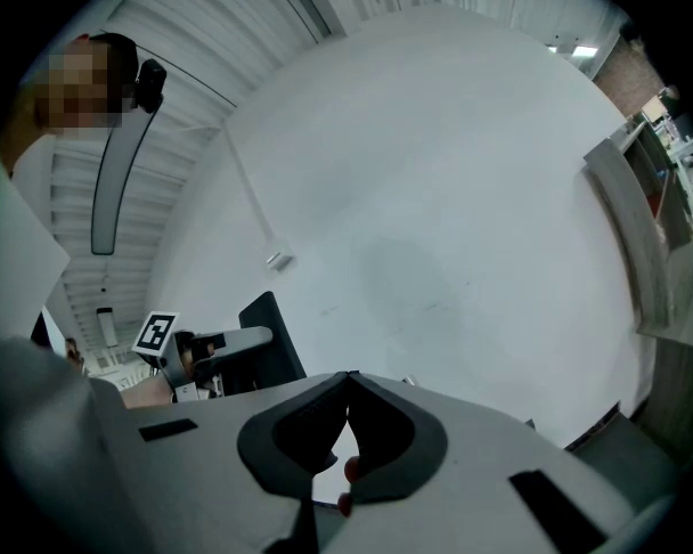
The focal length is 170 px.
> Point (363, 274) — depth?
19.7 inches.
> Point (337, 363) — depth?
20.6 inches.
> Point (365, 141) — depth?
19.8 inches.
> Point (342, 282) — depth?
20.6 inches.
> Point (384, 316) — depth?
18.7 inches.
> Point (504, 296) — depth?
14.1 inches.
